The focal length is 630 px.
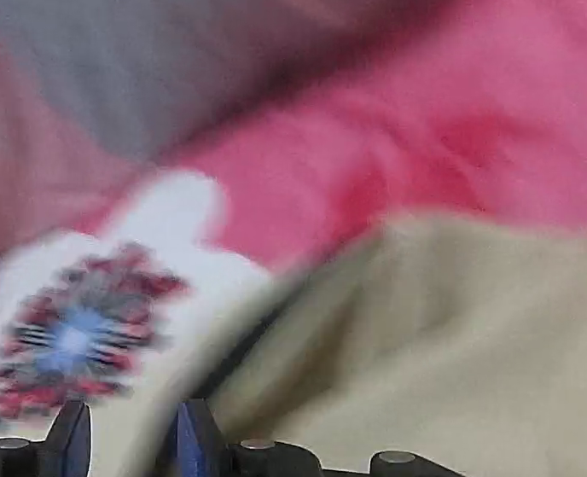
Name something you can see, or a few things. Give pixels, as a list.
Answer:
- garment [466,363]

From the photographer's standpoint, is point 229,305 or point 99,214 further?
point 99,214

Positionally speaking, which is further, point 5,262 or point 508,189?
point 5,262

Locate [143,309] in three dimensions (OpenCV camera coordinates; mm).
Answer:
(-75, 36, 315)

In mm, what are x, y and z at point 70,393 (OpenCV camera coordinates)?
(-107, 76, 292)

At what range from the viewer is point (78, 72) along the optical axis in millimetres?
370

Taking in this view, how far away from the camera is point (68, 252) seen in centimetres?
39.1

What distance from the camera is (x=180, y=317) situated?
298 mm

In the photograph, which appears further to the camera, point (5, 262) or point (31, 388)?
point (5, 262)

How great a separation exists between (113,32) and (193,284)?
6.35 inches

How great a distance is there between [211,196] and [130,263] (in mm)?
59

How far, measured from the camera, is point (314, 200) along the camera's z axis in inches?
12.75

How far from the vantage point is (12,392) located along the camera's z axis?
0.312 meters

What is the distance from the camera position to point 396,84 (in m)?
0.365

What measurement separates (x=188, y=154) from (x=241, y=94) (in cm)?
5.2

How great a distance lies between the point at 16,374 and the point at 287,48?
25.4cm

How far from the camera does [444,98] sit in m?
0.334

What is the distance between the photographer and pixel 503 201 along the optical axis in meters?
0.261
